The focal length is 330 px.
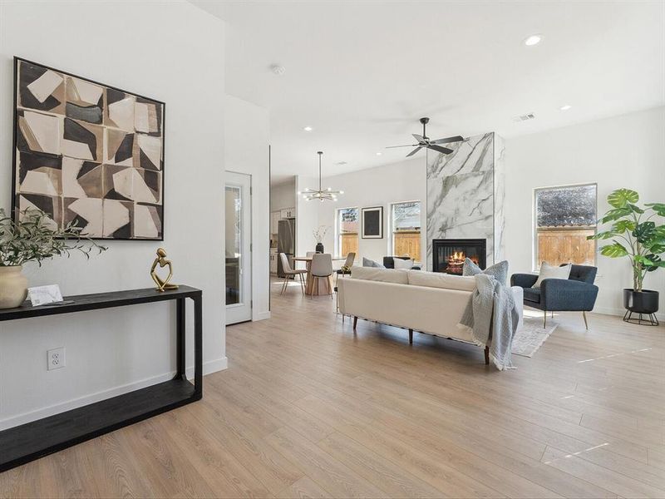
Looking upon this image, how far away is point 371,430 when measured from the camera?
202cm

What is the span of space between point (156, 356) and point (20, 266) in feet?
3.71

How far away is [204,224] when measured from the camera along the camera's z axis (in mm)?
2883

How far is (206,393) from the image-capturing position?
2496mm

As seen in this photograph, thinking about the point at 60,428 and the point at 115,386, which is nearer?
the point at 60,428

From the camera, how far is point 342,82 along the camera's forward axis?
414cm

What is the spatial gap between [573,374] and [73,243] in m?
4.04

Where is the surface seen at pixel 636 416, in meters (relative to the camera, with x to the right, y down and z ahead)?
(2.02, 1.11, 2.18)

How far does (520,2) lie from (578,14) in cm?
59

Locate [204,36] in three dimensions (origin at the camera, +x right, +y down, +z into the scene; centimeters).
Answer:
(-112, -187, 288)

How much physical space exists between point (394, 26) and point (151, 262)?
300cm

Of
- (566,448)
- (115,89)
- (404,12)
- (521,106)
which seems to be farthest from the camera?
(521,106)

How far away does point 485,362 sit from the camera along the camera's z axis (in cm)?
314

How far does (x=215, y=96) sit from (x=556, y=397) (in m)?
3.72

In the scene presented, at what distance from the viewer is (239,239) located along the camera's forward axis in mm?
4645

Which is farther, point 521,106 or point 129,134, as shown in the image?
point 521,106

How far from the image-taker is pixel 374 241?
8.75 metres

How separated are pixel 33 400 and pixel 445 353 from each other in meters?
3.36

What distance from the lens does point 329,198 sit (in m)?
8.30

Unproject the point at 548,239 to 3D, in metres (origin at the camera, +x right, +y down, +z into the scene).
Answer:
(3.96, -0.18, 6.01)

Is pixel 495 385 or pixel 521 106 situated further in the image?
pixel 521 106

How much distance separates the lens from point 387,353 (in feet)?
11.2

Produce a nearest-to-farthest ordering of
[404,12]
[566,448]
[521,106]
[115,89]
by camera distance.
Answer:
[566,448], [115,89], [404,12], [521,106]
